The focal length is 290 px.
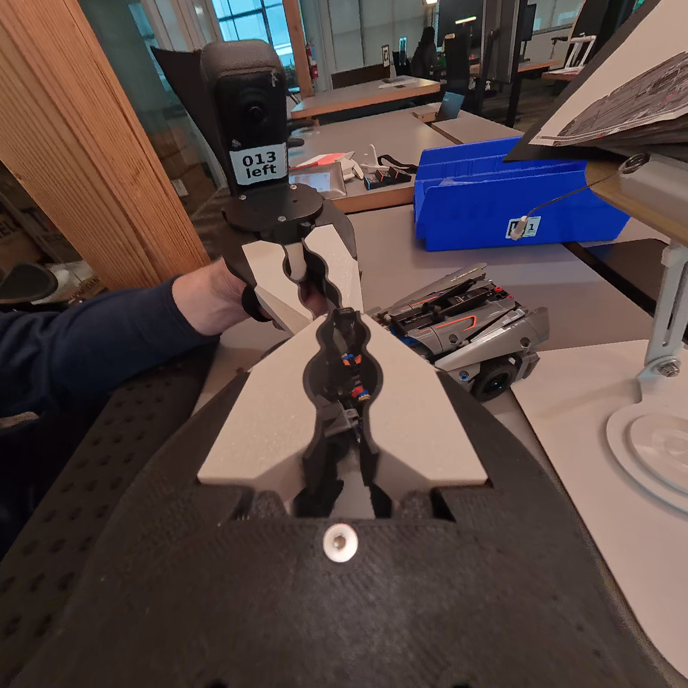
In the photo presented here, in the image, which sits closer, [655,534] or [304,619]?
[304,619]

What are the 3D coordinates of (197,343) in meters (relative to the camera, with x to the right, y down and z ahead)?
(-0.171, -0.001, 0.336)

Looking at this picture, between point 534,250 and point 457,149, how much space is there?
0.820ft

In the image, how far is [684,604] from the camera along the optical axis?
0.158 m

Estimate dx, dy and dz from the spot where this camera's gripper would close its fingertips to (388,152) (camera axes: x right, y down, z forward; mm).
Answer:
(134, -558, 711)

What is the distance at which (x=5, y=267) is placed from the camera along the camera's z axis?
6.980 ft

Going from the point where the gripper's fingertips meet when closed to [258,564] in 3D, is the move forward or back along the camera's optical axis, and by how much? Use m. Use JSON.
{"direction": "back", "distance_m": 0.106}

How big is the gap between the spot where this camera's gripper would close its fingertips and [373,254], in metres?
0.374

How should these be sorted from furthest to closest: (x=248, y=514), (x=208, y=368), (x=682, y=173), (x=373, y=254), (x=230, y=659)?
(x=373, y=254) → (x=208, y=368) → (x=682, y=173) → (x=248, y=514) → (x=230, y=659)

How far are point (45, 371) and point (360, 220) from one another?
21.44 inches

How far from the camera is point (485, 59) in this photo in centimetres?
123.4

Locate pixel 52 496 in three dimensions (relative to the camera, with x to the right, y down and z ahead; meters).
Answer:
(-0.246, 0.129, 0.244)

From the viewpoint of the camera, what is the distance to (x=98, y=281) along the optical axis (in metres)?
1.994

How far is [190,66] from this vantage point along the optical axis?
1.067m

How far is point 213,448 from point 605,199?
0.895 ft

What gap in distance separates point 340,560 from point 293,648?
0.012m

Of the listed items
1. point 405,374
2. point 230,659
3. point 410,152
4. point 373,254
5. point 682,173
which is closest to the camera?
point 230,659

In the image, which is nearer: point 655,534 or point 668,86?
point 668,86

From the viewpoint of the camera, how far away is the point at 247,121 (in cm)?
17.7

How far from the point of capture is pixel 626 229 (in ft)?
1.417

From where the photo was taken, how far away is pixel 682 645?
149 millimetres

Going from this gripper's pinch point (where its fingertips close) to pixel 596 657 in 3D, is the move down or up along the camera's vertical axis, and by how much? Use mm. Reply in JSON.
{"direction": "down", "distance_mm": 57}

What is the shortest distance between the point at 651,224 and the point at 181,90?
1.352m

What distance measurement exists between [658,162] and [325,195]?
0.574m

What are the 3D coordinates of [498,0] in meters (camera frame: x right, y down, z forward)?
(0.592, -1.316, 1.107)

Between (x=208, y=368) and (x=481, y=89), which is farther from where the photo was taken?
(x=481, y=89)

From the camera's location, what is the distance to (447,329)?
0.804 ft
